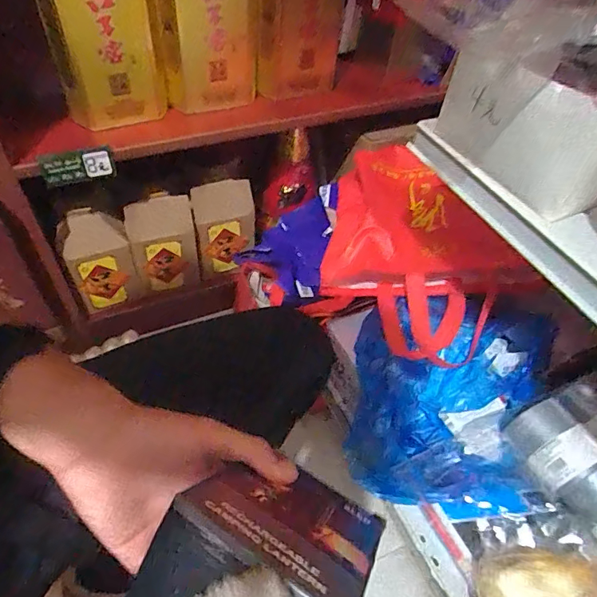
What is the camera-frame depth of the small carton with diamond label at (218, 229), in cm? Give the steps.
Opposite edges: (216, 182), (230, 271)
Real size across the line of sight ≈ 18.0 cm
Size in the image = √((230 - 216)² + (271 - 182)²) = 90 px
Focal length ≈ 450 px
Depth = focal length × real size / size in the image = 450 × 18.0 / 90 = 90.0 cm
